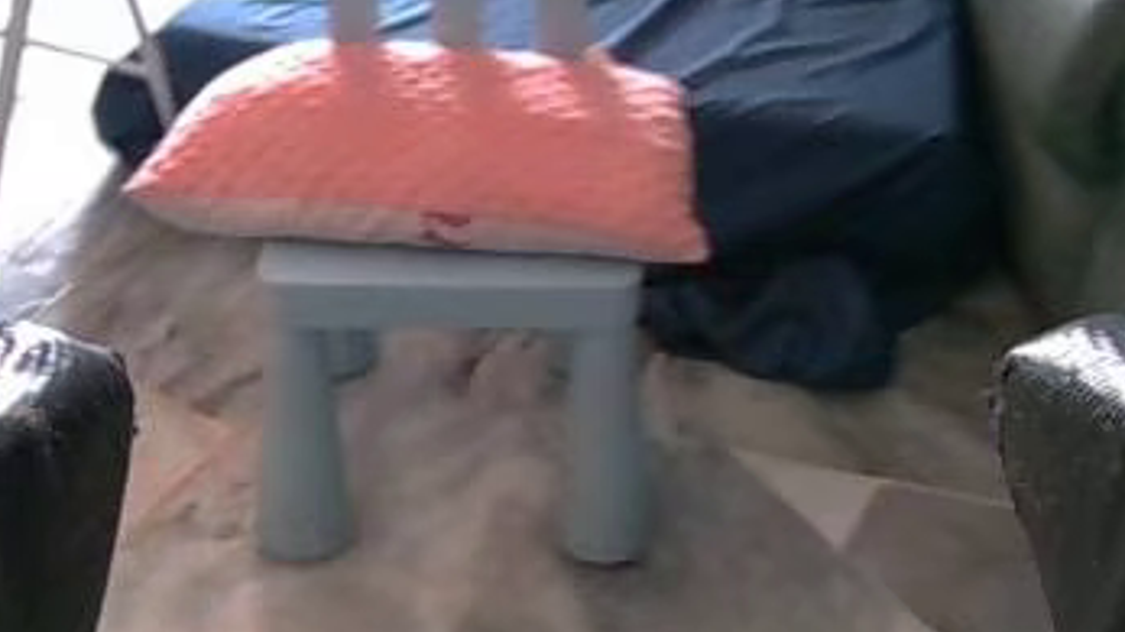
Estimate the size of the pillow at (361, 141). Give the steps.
Physical size ≈ 40.6 cm
Endpoints: (173, 129), (691, 162)
Size in the image = √((691 − 173)² + (162 − 129)²) = 519 px
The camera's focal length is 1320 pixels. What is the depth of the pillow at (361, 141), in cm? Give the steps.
Depth = focal length × physical size ÷ size in the image = 1320 × 40.6 ÷ 519 = 103.3 cm
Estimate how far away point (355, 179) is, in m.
0.992
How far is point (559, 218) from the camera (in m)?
0.968
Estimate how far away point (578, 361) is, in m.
1.031
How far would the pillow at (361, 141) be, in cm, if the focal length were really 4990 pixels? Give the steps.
Depth = focal length × physical size ÷ size in the image = 4990 × 40.6 ÷ 519 = 390.4 cm
